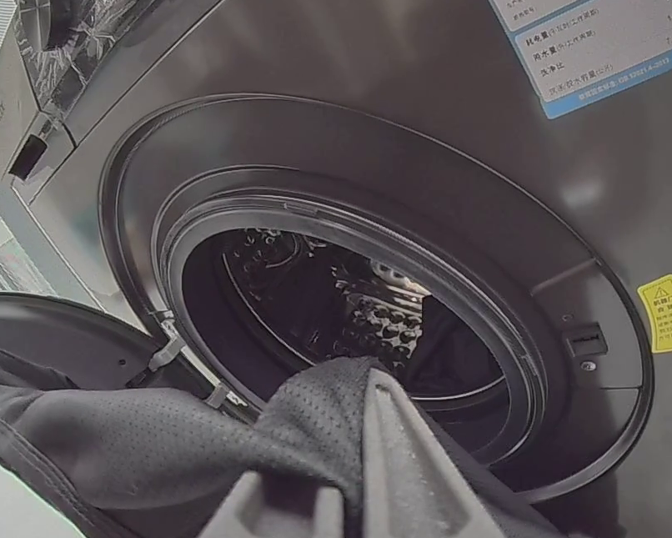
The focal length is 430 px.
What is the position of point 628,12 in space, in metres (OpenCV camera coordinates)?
(0.101, -0.081, 0.111)

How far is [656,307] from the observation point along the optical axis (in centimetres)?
18.7

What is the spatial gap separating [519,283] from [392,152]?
0.321 ft

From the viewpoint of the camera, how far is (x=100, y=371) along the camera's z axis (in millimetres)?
416

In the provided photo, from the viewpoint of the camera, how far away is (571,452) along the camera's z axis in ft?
1.002

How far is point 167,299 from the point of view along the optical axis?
1.329 feet

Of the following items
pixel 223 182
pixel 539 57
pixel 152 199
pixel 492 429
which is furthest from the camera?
pixel 492 429

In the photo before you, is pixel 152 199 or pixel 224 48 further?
pixel 152 199

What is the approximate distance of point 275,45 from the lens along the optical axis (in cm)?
17.6

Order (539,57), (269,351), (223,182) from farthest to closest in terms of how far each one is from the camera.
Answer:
1. (269,351)
2. (223,182)
3. (539,57)

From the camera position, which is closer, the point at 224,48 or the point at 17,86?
the point at 224,48

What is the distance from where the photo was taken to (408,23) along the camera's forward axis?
0.146 meters

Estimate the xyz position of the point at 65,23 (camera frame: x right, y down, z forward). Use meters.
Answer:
(-0.168, -0.138, 0.208)

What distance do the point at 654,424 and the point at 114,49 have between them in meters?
0.409

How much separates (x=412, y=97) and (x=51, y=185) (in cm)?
36.7

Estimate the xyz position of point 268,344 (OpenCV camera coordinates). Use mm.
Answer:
(-75, 86, 498)

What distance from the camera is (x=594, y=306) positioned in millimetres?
208

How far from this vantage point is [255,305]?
1.660 ft

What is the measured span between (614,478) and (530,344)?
17.1 cm

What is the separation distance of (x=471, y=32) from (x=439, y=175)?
0.228 feet

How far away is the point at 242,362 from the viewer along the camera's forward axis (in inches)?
18.21

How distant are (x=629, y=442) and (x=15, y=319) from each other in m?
0.521
